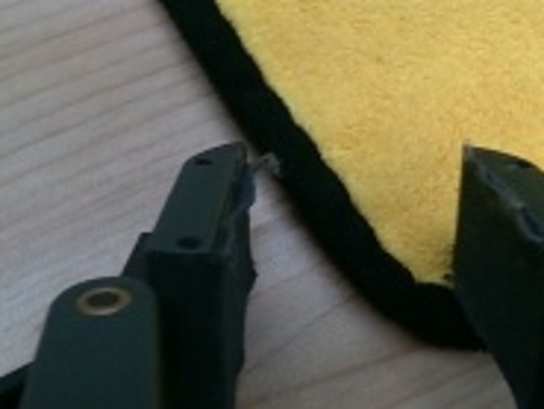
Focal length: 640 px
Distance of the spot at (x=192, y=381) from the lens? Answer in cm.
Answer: 7.6
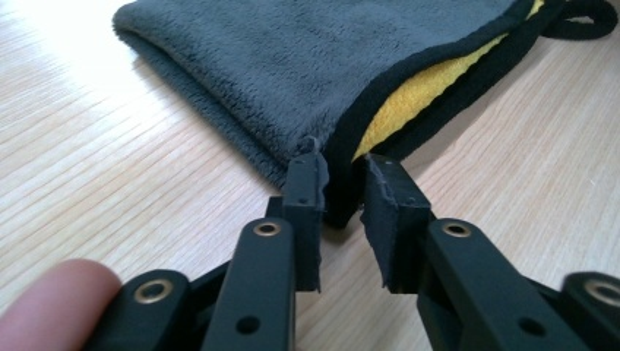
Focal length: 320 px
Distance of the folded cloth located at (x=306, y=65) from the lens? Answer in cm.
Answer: 13.5
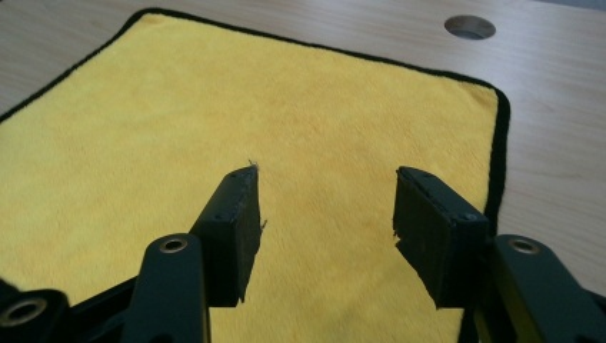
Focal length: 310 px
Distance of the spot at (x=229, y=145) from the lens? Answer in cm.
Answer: 23.7
